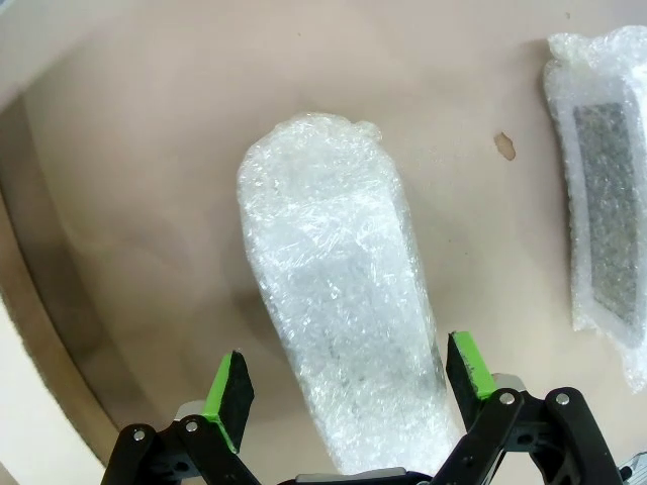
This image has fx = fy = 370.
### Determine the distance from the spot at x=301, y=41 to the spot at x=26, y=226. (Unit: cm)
roughly 22.2 cm

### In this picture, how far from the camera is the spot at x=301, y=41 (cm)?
roughly 16.4 cm

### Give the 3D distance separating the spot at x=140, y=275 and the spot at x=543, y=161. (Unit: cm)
roughly 24.2 cm

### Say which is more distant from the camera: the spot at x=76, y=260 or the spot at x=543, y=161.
the spot at x=76, y=260

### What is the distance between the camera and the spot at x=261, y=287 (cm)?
roughly 11.8 cm

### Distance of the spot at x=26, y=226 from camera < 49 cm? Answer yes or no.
yes

